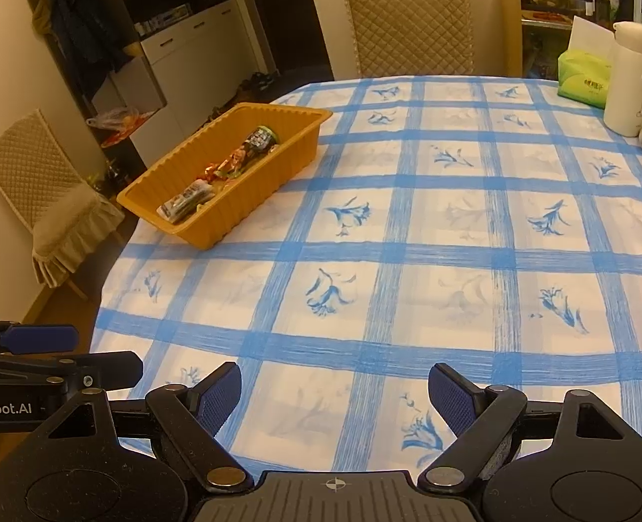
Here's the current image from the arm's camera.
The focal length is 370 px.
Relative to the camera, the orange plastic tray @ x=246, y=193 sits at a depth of 0.44 meters.
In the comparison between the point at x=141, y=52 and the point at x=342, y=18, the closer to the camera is the point at x=342, y=18.
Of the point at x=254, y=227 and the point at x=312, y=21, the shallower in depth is the point at x=254, y=227.
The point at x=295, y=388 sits 0.29 meters from the camera.
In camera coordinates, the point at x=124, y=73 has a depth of 1.94 meters.
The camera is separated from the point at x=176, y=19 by 2.26 meters.
